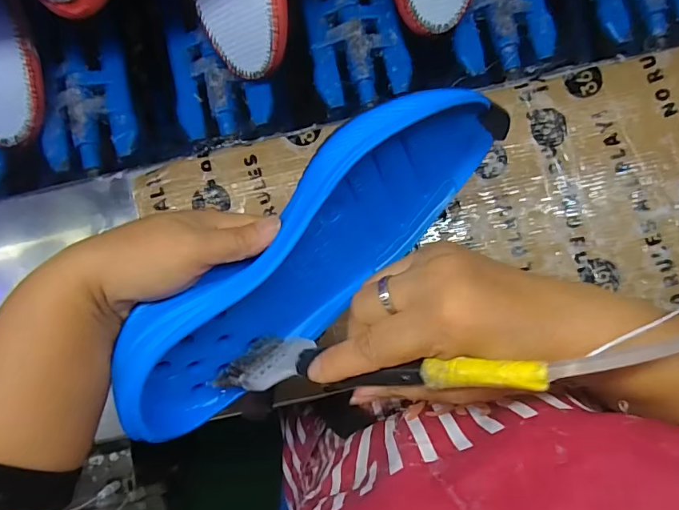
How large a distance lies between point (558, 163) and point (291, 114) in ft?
0.839

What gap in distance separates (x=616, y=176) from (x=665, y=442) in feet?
0.964

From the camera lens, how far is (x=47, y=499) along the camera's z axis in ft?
0.759

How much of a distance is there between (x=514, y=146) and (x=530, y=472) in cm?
30.8

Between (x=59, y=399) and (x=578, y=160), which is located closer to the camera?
(x=59, y=399)

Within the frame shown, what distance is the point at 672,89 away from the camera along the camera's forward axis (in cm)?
40.7

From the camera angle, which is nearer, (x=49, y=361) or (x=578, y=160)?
(x=49, y=361)

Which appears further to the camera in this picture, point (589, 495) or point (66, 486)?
point (66, 486)

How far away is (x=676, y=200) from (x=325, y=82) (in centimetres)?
33.8

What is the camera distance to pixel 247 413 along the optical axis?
0.393 meters

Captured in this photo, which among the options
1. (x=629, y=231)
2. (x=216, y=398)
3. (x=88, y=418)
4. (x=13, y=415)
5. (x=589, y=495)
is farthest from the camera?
(x=629, y=231)

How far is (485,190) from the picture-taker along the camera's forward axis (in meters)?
0.405

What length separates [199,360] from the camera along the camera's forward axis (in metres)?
0.270

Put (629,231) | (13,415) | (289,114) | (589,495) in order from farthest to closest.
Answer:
(289,114)
(629,231)
(13,415)
(589,495)

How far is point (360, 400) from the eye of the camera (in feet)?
0.737

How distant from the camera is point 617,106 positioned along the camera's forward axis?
408 millimetres

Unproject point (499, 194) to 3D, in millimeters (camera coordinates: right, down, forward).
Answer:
(140, -52, 404)

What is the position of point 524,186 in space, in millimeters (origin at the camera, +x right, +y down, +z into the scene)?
(162, -58, 404)

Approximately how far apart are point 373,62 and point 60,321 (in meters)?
0.373

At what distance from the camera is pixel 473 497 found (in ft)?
0.547

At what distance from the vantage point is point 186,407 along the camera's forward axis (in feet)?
0.885

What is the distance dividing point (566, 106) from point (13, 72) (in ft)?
1.657

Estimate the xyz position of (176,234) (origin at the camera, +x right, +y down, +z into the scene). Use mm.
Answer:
(-86, -10, 245)
